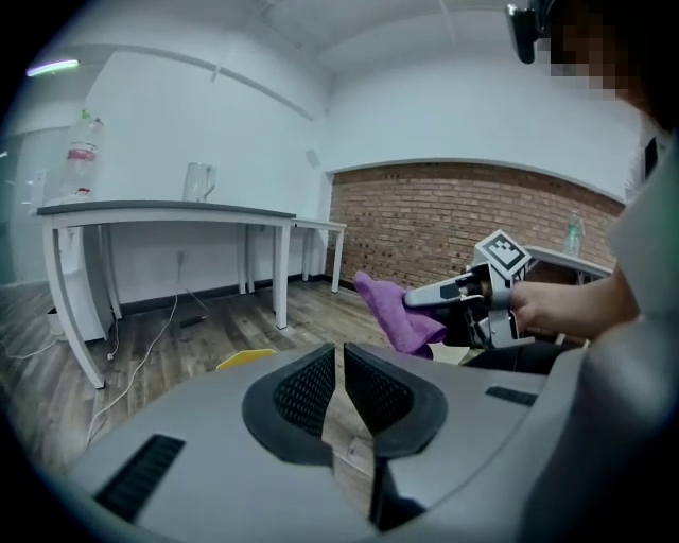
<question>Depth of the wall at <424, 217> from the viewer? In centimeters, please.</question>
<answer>It's about 136.0 centimeters away.</answer>
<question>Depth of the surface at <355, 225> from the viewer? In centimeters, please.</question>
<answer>It's about 179.9 centimeters away.</answer>
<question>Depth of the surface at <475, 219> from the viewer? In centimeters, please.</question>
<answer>It's about 109.4 centimeters away.</answer>
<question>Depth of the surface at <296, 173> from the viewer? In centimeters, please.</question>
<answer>It's about 159.9 centimeters away.</answer>
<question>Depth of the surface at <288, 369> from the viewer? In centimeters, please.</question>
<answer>It's about 7.0 centimeters away.</answer>
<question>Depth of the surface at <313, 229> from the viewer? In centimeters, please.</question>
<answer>It's about 191.9 centimeters away.</answer>
